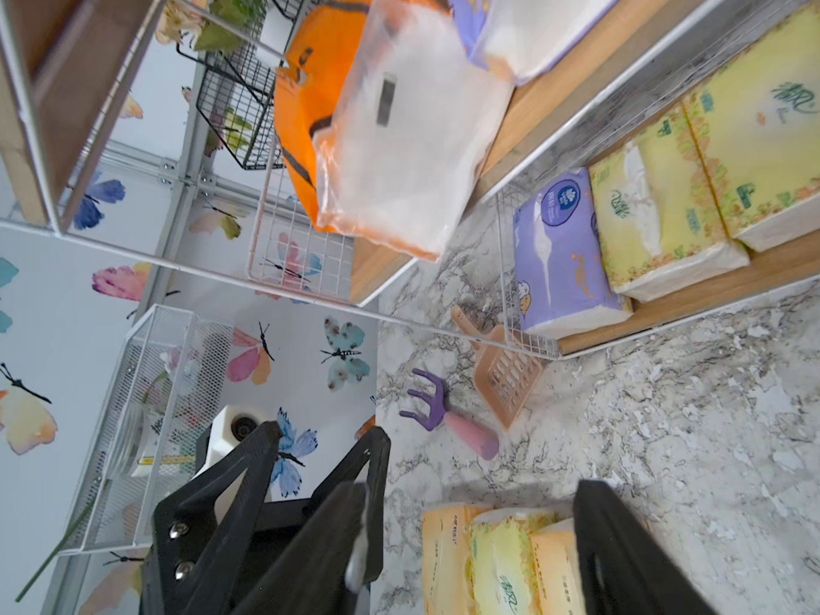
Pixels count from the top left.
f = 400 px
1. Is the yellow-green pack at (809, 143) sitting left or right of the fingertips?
right
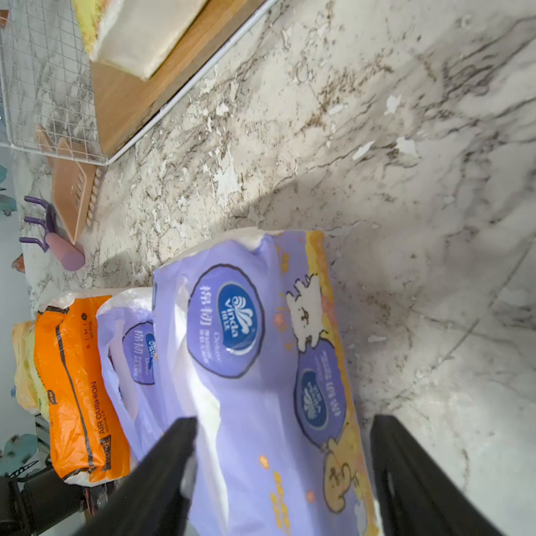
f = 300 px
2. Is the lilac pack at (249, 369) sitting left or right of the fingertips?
left
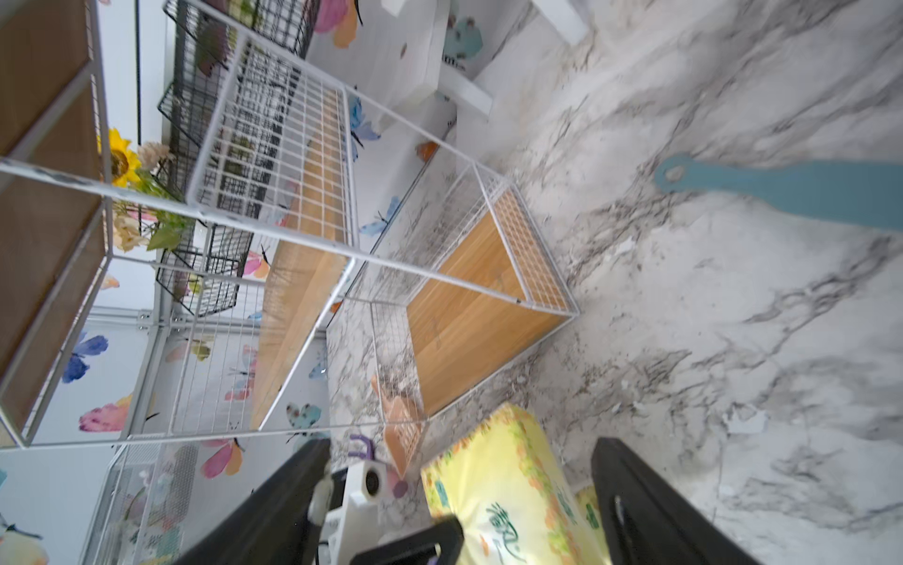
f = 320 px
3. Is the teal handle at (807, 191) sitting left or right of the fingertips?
right
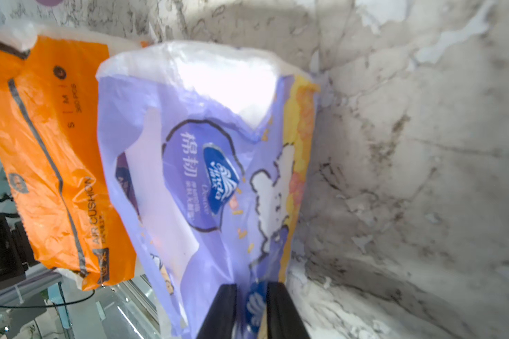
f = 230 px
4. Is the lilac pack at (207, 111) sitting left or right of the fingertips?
left
